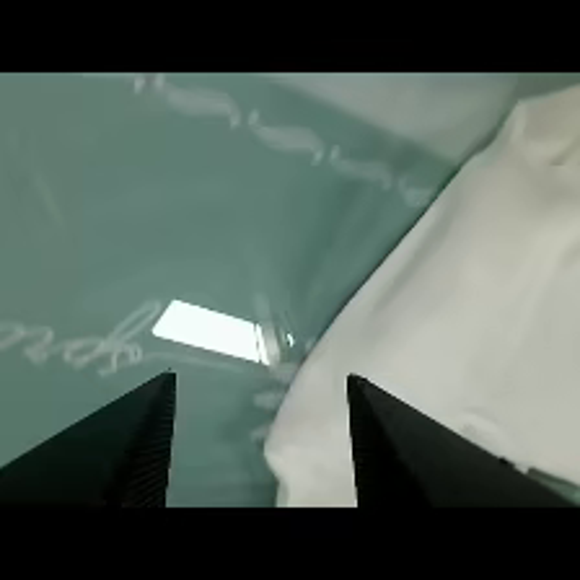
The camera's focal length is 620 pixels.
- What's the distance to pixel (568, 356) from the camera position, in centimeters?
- 37.1 cm
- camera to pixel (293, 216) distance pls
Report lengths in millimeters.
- 248 mm
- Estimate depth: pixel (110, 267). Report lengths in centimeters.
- 23.5 cm
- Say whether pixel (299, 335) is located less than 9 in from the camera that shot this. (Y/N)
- N
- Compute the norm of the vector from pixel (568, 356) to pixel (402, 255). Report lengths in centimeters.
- 16.0 cm
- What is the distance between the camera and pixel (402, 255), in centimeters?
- 27.8 cm
